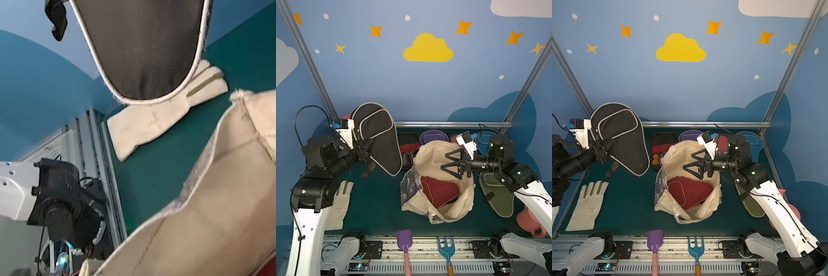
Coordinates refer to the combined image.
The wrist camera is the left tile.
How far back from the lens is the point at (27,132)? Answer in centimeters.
90.9 centimeters
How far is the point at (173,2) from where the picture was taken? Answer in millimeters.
242 millimeters
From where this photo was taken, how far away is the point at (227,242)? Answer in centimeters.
30.4 centimeters
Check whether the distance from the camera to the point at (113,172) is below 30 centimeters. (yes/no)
no
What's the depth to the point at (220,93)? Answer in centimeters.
66.1 centimeters
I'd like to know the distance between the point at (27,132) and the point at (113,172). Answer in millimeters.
308 millimeters
